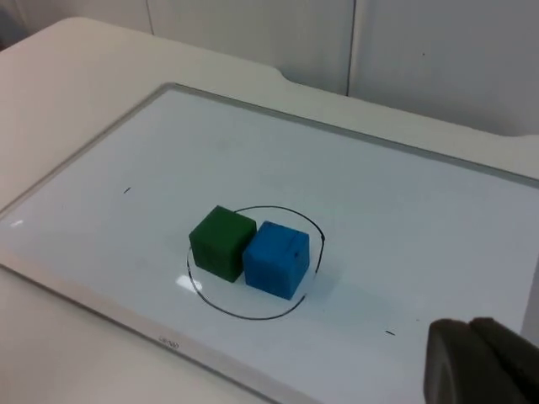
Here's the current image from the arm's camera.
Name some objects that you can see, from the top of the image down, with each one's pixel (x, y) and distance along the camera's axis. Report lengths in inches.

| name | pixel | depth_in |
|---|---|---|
| whiteboard | [404, 240] | 21.8 |
| green cube | [218, 243] | 19.3 |
| blue cube | [276, 260] | 18.6 |

